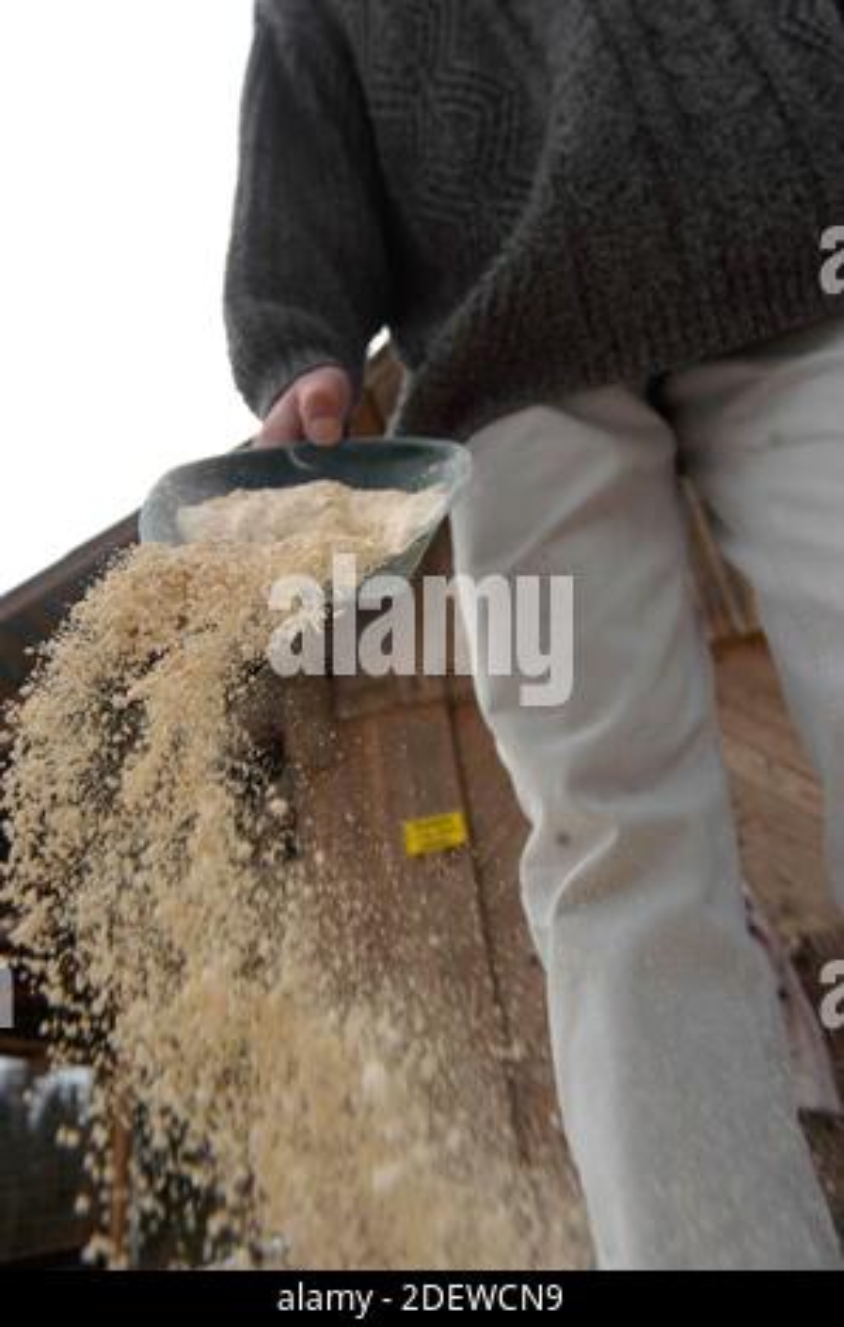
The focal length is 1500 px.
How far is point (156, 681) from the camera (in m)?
0.906
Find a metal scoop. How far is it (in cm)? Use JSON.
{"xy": [309, 470], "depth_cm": 104.1}
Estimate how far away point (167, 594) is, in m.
0.929
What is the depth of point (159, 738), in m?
0.904
